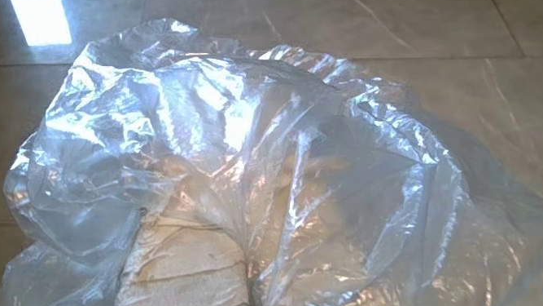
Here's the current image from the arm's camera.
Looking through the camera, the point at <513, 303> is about 2.7 ft away.
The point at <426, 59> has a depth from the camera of 3.8 ft.
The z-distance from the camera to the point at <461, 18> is 4.1 ft.
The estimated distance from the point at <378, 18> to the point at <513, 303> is 2.2 ft.
